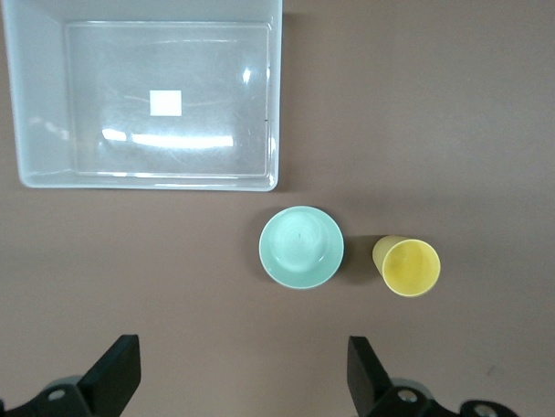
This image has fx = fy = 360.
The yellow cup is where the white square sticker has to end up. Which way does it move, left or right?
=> Right.
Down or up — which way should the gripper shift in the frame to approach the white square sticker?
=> Up.
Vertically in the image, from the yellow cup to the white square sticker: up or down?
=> Up.
